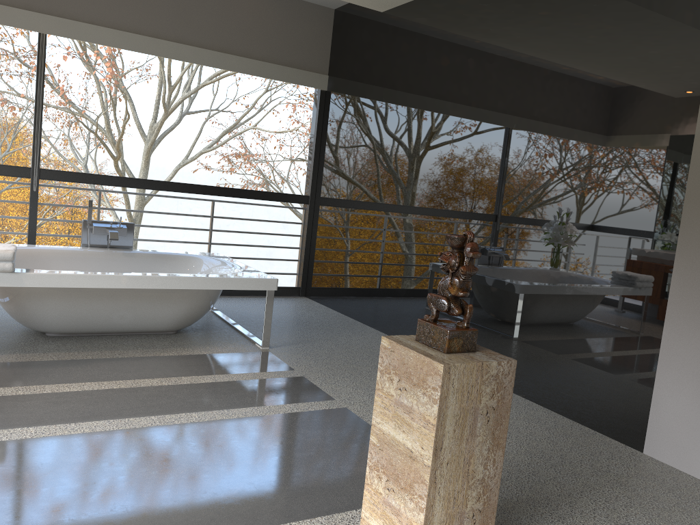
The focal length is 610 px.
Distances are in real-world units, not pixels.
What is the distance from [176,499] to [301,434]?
795 millimetres

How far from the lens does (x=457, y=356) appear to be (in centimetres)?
183

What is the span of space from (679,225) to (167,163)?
19.1ft

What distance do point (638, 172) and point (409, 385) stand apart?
6.73 ft

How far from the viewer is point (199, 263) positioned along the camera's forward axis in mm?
4986

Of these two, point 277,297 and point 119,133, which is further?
point 119,133

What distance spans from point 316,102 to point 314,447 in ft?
29.3

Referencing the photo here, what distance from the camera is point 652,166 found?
3.11 m

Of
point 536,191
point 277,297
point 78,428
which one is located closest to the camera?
point 78,428

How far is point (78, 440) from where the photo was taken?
2.55m

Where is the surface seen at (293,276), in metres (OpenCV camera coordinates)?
(-0.78, 0.28, 8.44)

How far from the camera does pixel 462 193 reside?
437 cm

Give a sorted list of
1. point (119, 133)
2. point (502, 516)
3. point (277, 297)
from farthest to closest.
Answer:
1. point (119, 133)
2. point (277, 297)
3. point (502, 516)

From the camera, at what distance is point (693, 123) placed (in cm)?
293

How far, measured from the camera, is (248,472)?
2.43 metres

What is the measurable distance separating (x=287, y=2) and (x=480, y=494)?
5.30 m

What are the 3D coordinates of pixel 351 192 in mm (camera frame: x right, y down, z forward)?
(10, -608, 5761)

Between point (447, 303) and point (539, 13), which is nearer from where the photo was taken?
point (447, 303)

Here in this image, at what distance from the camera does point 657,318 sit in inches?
120

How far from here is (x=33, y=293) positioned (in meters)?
3.74

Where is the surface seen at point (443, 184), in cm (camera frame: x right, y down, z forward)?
(70, -54, 457)

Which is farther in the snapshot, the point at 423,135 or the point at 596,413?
the point at 423,135

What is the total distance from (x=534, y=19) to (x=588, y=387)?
2291 millimetres
